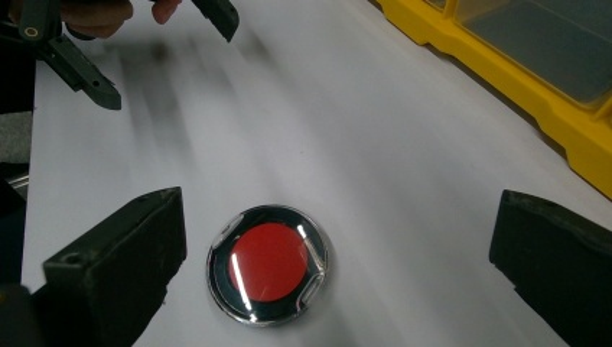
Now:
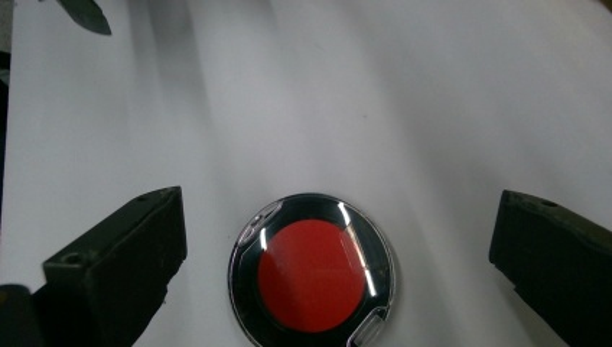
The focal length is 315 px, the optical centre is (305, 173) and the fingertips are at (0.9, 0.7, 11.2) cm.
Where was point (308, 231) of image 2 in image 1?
[265, 232]
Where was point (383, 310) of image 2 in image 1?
[320, 277]
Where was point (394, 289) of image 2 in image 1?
[327, 263]
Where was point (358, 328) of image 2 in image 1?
[303, 292]
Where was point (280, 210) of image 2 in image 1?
[243, 220]
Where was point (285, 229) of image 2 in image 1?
[247, 232]
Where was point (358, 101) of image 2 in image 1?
[297, 143]
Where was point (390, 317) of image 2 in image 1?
[326, 283]
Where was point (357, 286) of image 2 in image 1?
[301, 266]
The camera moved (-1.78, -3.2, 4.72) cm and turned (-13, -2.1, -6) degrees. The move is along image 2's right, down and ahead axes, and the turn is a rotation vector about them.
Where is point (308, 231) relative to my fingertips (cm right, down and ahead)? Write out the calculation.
Same point in image 1: (265, 232)
Lens distortion: small
Corrected for the turn = (265, 232) rotated by (13, 2.1, 6) degrees = (275, 156)
Disparity in y = 156 - 231 = -75 px
Pixels from centre = 156 - 173 = -17 px
Depth = (focal length · move down - pixels from centre · move ahead) / disparity = (315 · (-3.2) - (-17) · 4.72) / (-75) = (-1008 - (-80.24)) / (-75) = -927.76 / (-75) = 12.4 cm
Right of the camera = (x - centre x) · depth / focal length = (308 - 305) · 12.4 / 315 = 0.1 cm
Down from the camera = (y - centre y) · depth / focal length = (231 - 173) · 12.4 / 315 = 2.3 cm
From the fingertips = (right, down, depth) - fingertips = (0.1, 2.3, 12.4) - (0.9, 0.7, 11.2) = (-0.8, 1.6, 1.2) cm
Between the fingers? no
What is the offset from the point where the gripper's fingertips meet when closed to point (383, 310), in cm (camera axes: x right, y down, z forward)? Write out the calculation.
Same point in image 1: (320, 277)
Lens distortion: small
Corrected for the turn = (320, 277) rotated by (13, 2.1, 6) degrees = (324, 204)
Disparity in y = 204 - 310 = -106 px
Pixels from centre = 204 - 173 = 31 px
Depth = (focal length · move down - pixels from centre · move ahead) / disparity = (315 · (-3.2) - 31 · 4.72) / (-106) = (-1008 - 146.32) / (-106) = -1154.32 / (-106) = 10.9 cm
Right of the camera = (x - centre x) · depth / focal length = (383 - 305) · 10.9 / 315 = 2.7 cm
Down from the camera = (y - centre y) · depth / focal length = (310 - 173) · 10.9 / 315 = 4.7 cm
From the fingertips = (right, down, depth) - fingertips = (2.7, 4.7, 10.9) - (0.9, 0.7, 11.2) = (1.8, 4.0, -0.3) cm
Between the fingers? no
